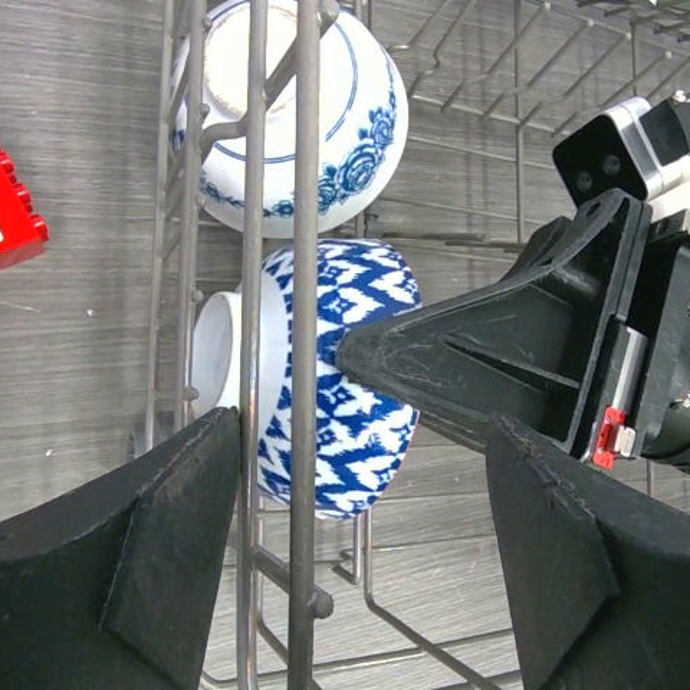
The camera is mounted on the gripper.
Operator: What's the z-distance of the bowl at column 365, row 118 from the camera?
(a) 30.7 inches
(b) 6.1 inches
(c) 10.4 inches
(d) 17.9 inches
Robot: (c) 10.4 inches
Operator: Is the gripper's aim off the bowl at column 365, row 118 by no more than 1 inch?
(a) No
(b) Yes
Robot: (b) Yes
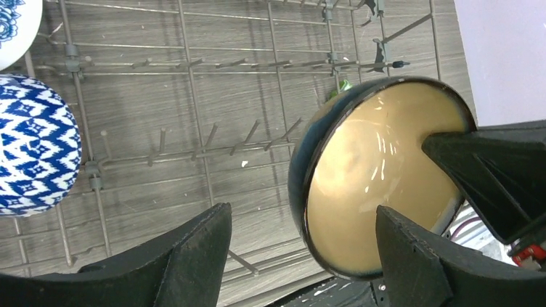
Operator: What's the z-distance of the chevron bowl at column 39, row 131 from the camera?
(a) 8.7 inches
(b) 27.1 inches
(c) 15.4 inches
Robot: (a) 8.7 inches
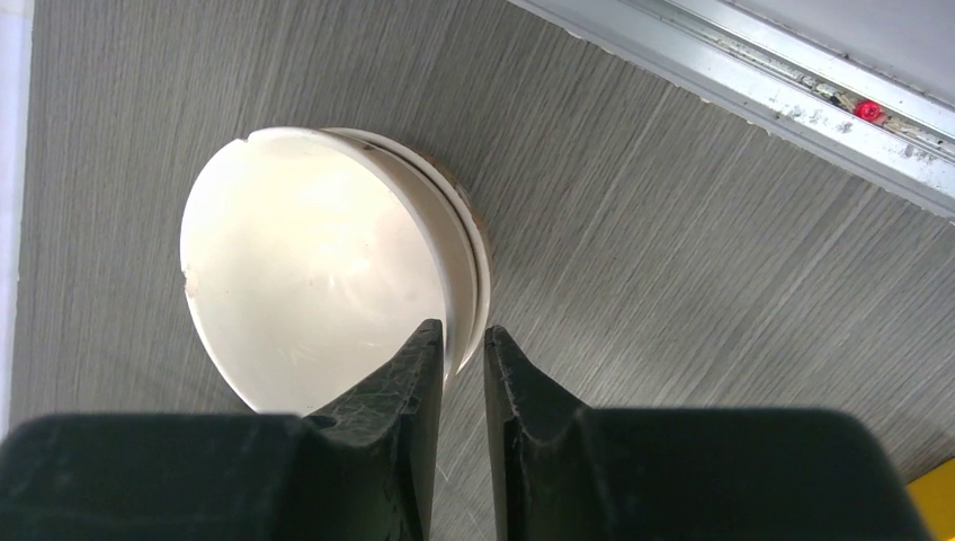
Operator: What's the z-distance of the yellow block at column 933, row 487 from the camera?
(a) 22.3 inches
(b) 8.4 inches
(c) 13.7 inches
Robot: (b) 8.4 inches
